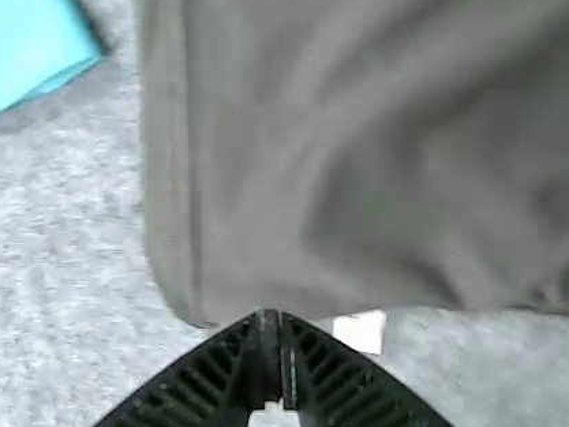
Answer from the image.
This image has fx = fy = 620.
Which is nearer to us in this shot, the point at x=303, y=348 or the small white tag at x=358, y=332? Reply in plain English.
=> Depth-wise, of the point at x=303, y=348 and the small white tag at x=358, y=332, the nearer is the point at x=303, y=348.
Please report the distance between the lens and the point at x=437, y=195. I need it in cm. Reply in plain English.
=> From the lens, the point at x=437, y=195 is about 21.4 centimeters away.
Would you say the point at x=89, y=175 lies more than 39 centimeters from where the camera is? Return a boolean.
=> false
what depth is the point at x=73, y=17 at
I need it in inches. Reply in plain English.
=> Seen from the camera, the point at x=73, y=17 lies at a depth of 8.1 inches.
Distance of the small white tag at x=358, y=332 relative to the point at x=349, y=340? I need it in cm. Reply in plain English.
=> The vector from the point at x=349, y=340 to the small white tag at x=358, y=332 has a length of 0.4 centimeters.
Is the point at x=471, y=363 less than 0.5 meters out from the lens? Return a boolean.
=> true
